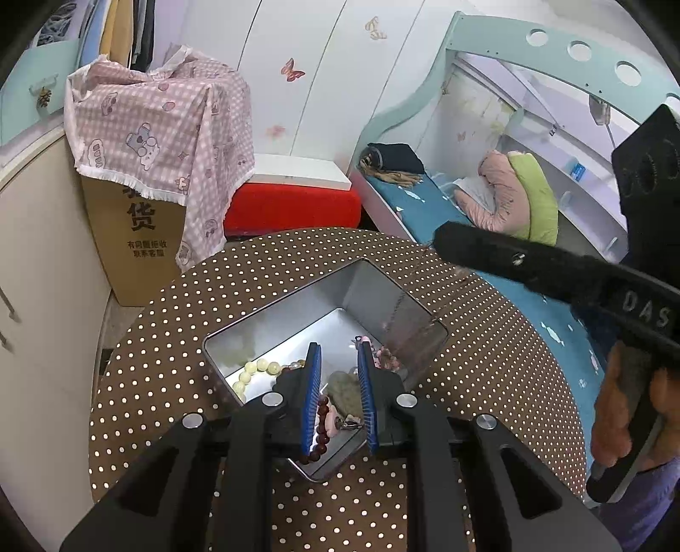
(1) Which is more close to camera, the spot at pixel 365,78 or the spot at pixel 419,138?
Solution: spot at pixel 365,78
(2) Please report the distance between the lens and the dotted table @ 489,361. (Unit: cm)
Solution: 27
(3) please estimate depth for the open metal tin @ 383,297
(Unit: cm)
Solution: 21
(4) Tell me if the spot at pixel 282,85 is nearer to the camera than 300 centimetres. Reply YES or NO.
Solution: YES
